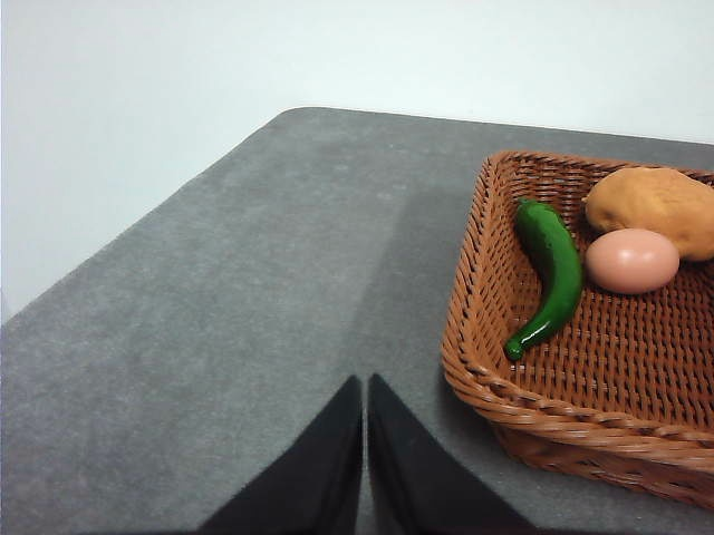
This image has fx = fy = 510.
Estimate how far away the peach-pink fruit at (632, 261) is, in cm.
35.1
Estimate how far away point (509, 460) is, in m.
0.240
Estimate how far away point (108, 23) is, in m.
0.714
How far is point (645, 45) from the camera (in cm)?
61.7
